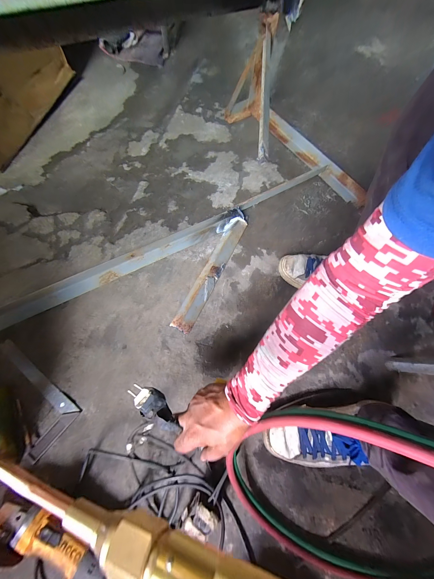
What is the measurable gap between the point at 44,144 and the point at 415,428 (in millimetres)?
1313

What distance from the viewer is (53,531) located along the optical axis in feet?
1.13

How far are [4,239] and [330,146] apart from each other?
1.11 m

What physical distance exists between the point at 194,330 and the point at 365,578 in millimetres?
538

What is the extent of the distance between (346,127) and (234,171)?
52.4 centimetres

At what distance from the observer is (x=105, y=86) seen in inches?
38.85

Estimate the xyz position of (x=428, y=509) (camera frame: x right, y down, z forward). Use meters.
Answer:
(0.245, 0.254, 0.251)

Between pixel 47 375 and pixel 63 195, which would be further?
pixel 63 195

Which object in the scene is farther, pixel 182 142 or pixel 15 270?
pixel 182 142

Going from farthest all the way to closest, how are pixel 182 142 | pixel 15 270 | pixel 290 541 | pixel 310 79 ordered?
pixel 310 79
pixel 182 142
pixel 15 270
pixel 290 541

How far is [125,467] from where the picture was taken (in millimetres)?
435

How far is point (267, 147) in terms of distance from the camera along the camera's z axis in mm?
472

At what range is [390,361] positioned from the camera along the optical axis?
0.51 m

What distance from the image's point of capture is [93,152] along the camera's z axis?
0.79 meters

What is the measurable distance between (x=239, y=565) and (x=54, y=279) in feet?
2.20

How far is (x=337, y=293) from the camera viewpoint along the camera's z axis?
0.765 ft

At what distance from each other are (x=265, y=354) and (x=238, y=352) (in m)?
0.24

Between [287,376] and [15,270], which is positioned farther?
[15,270]

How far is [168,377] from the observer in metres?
0.50

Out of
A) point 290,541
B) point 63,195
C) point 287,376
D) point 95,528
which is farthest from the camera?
point 63,195

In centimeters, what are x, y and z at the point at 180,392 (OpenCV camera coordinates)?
(-8.3, 23.2, 48.6)

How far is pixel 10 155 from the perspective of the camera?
29.87 inches

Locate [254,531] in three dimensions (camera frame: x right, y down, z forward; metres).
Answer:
(0.071, 0.455, 0.407)
